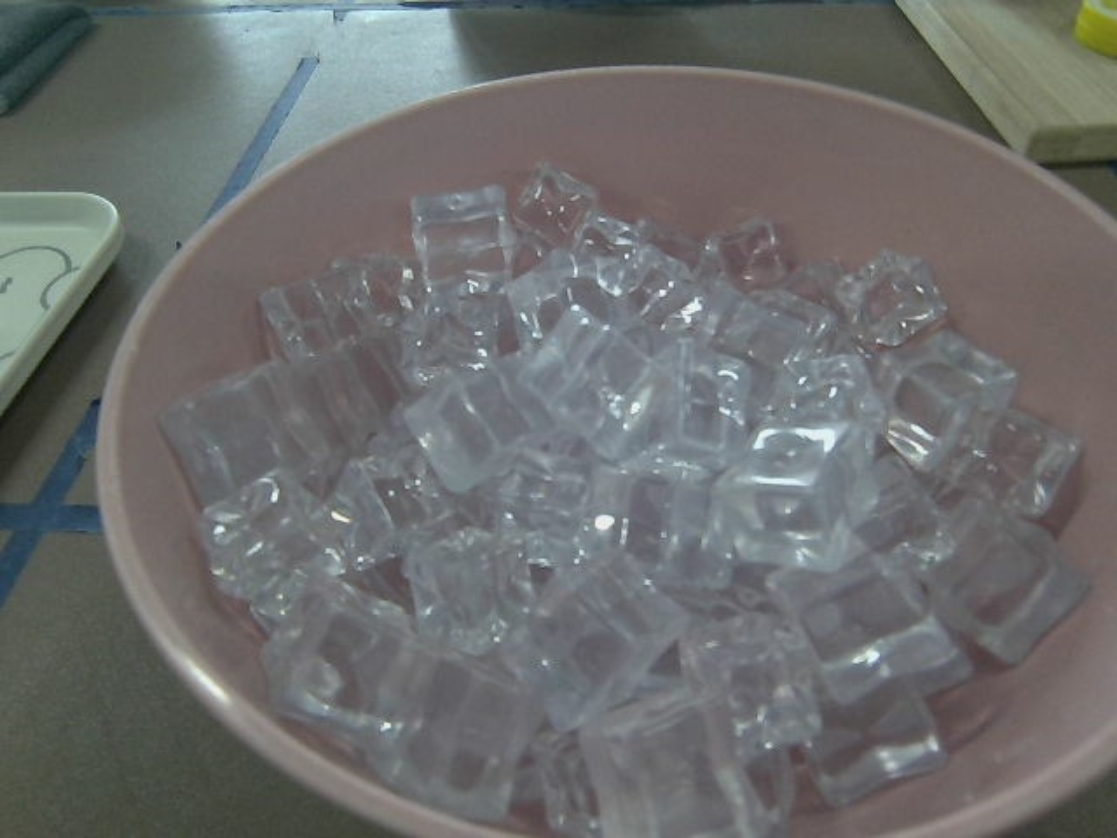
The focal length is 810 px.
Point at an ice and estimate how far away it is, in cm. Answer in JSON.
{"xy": [878, 741], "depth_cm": 14.4}
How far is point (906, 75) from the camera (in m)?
0.420
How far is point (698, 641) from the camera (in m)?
0.149
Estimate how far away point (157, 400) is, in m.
0.156
